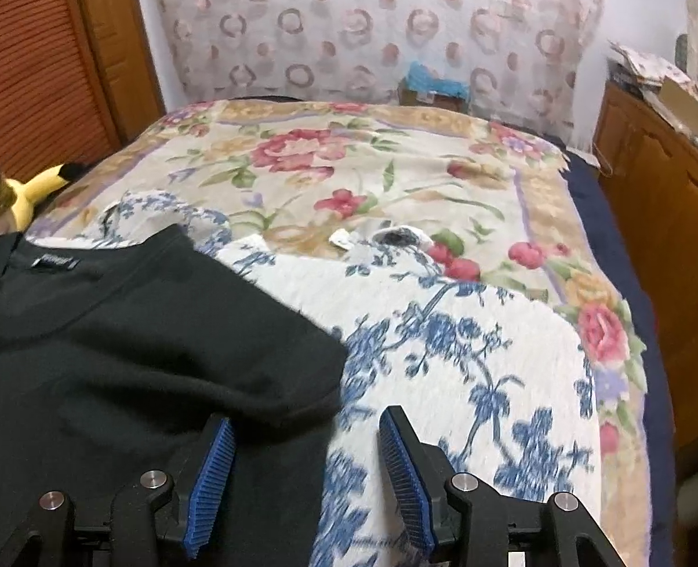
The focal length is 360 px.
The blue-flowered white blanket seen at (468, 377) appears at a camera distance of 14 cm.
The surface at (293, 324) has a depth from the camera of 14 cm.
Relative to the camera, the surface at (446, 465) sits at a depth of 9 cm.
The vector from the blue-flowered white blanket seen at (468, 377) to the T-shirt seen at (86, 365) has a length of 17 cm.
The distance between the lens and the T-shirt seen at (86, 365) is 13 cm.
